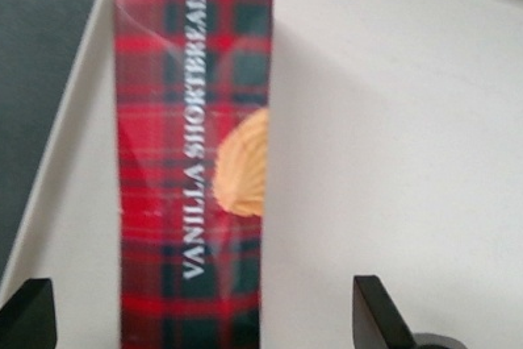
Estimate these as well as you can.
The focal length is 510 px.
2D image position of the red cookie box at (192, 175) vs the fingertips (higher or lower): higher
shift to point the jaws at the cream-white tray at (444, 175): 11cm to the right and 1cm up
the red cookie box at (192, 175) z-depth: 13cm
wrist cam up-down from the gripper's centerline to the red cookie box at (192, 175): 4cm up
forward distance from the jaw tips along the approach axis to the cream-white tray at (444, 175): 7cm
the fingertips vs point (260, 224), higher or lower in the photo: lower
